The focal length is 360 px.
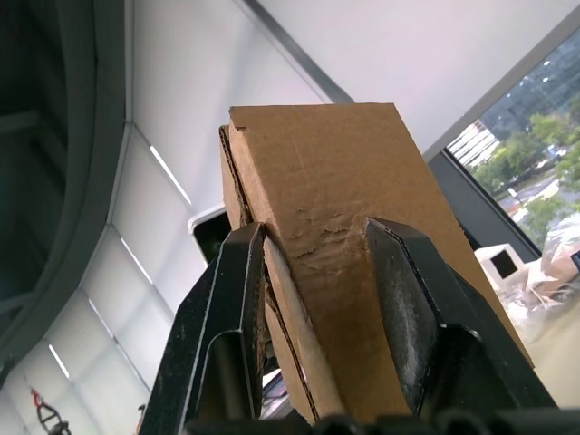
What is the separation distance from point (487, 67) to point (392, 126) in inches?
33.45

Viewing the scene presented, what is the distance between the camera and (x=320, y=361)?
0.301 feet

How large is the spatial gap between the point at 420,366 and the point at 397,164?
0.074 metres

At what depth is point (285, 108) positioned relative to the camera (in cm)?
11.6

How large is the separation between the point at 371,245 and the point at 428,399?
37 mm

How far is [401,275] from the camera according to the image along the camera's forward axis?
0.242 feet

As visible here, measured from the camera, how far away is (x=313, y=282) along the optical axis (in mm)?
96

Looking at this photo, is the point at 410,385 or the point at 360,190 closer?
the point at 410,385

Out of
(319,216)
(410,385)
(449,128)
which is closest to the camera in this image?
(410,385)

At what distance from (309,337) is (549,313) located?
55.2 centimetres

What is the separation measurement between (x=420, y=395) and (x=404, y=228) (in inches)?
1.35

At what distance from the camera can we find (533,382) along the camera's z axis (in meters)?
0.057

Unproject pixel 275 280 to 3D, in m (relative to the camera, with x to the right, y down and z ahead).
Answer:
(-0.005, 0.020, 0.111)

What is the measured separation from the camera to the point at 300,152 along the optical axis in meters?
0.111

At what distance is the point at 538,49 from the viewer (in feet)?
2.323

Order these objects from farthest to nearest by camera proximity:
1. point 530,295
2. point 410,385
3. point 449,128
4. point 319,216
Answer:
point 449,128, point 530,295, point 319,216, point 410,385

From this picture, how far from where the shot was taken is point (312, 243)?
0.101m

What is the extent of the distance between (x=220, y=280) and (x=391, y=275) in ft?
0.121

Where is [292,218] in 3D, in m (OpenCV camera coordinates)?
(0.000, 0.001, 0.102)

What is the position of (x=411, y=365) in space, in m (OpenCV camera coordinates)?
(0.024, 0.029, 0.070)

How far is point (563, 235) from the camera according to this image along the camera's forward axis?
58.1 centimetres

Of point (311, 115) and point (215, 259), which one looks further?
point (311, 115)

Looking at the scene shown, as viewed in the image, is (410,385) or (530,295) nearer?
(410,385)
